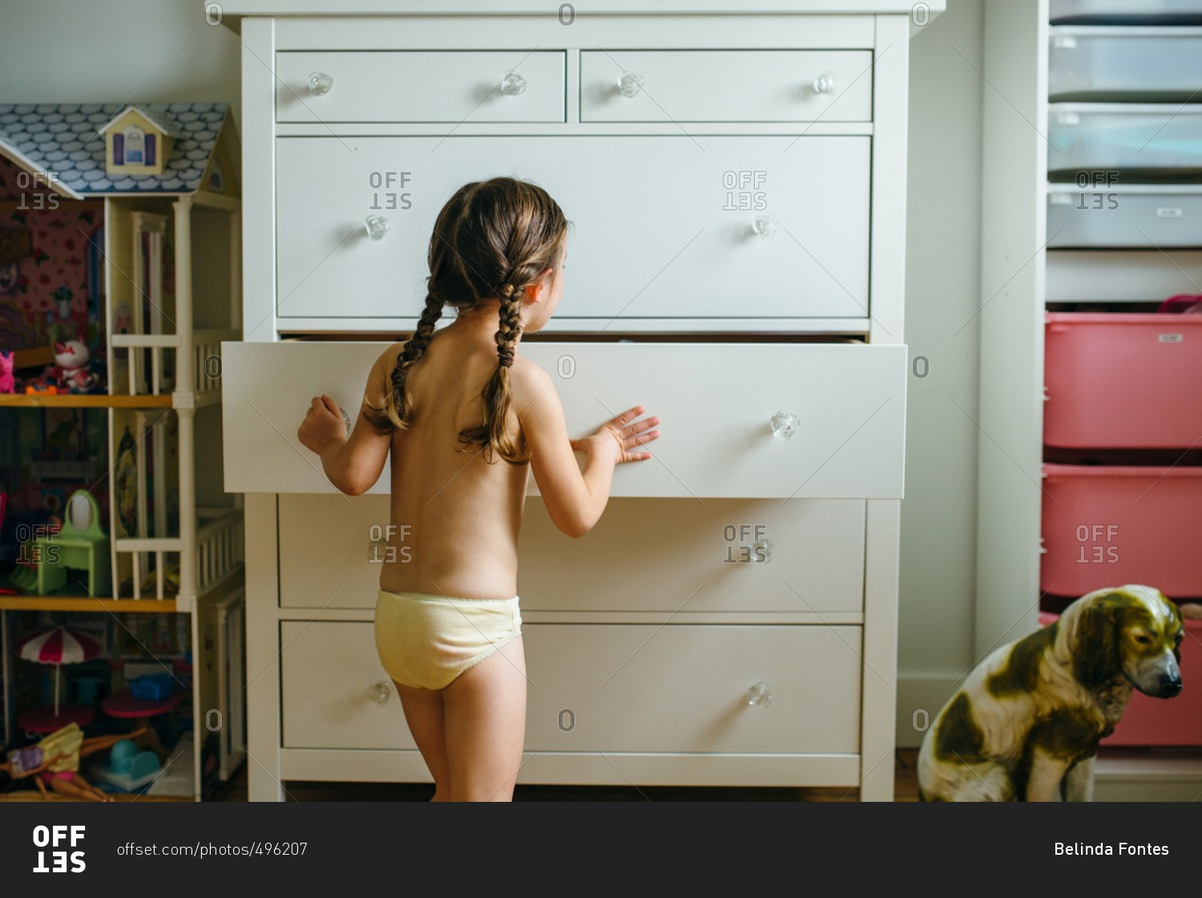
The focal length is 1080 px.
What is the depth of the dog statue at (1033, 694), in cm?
138.6
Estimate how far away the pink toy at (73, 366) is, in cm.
187.8
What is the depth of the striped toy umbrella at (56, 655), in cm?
190.9
